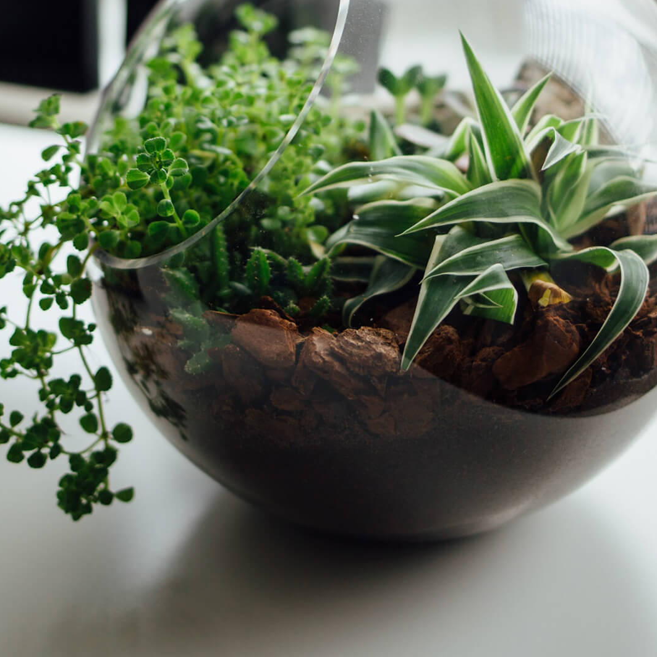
how far is the green plant cluster located at (151,219) from the glass terrarium bowl located at (396,196) in real life
Report lengths in centimeters. Number only.

9.8

distance camera the glass terrarium bowl located at (396,196)
Report lengths in centimeters. Number only.

62.3

How far away does the pointed green leaf located at (396,172) sit from the point where this was shot in centimeters? Number only.

62.4

So how far away from us is the spider plant located at (497,215) in this picture in centimeters? Number only.

60.0

Guess how far the green plant cluster located at (151,219) is from the lens. Report lengths in centimeters. Number only.

64.1

